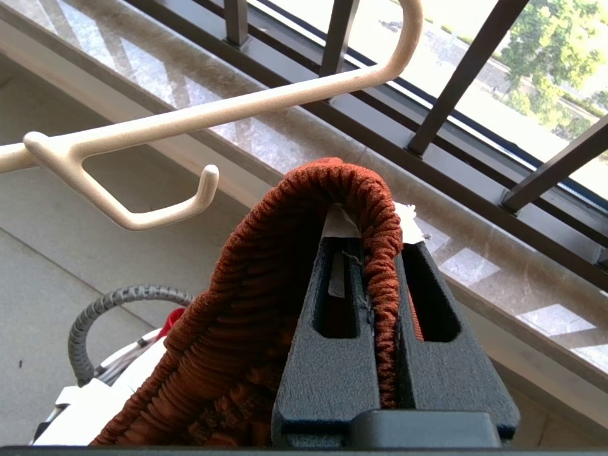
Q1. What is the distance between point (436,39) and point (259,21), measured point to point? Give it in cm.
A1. About 22.5 centimetres

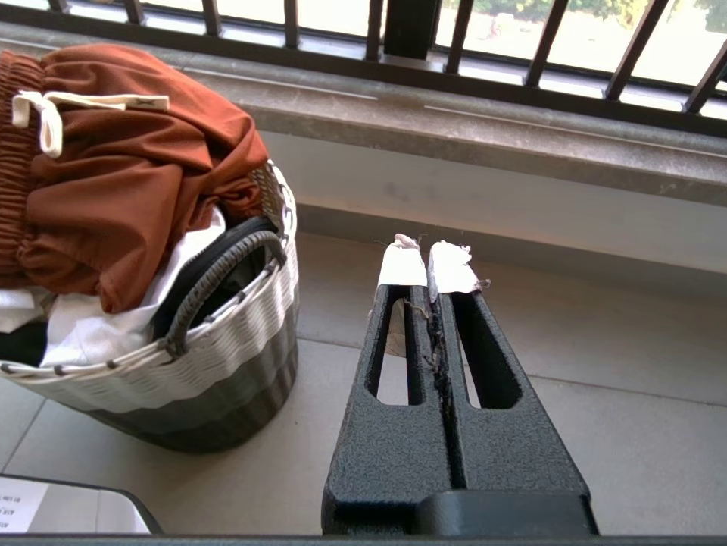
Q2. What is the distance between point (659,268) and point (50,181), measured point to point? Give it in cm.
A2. About 96.6 centimetres

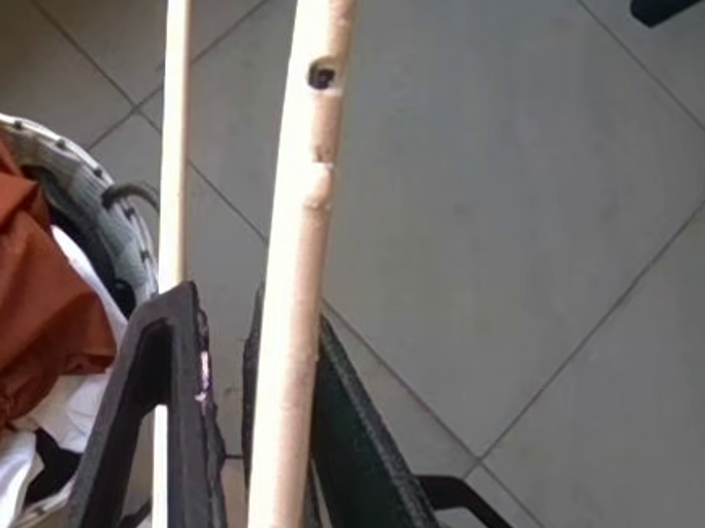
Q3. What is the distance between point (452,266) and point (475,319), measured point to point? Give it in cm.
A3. About 7.4 centimetres

